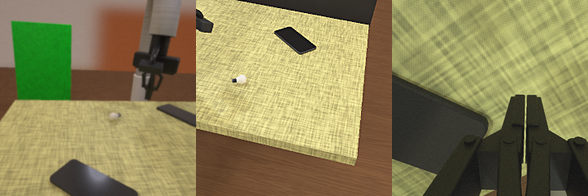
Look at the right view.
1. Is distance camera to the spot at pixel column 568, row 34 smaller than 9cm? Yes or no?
no
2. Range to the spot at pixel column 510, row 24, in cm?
The spot at pixel column 510, row 24 sits about 14cm away.
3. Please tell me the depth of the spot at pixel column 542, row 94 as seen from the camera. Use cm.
Around 16cm.
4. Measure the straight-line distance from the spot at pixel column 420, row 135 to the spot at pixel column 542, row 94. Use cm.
They're about 10cm apart.
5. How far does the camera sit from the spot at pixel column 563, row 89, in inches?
I'd say 6in.
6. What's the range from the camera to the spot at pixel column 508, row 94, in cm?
The spot at pixel column 508, row 94 sits about 16cm away.
